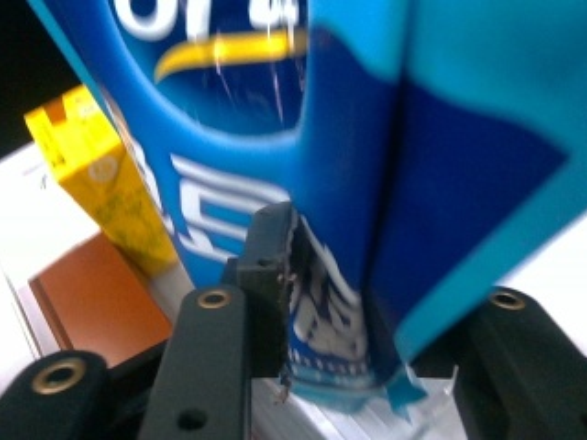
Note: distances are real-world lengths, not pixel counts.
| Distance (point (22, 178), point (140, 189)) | 9cm. |
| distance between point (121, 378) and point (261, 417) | 17cm. |
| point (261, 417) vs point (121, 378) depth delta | 15cm. |
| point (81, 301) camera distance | 21cm. |
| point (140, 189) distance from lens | 23cm. |
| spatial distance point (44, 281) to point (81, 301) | 3cm. |
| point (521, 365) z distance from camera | 6cm. |
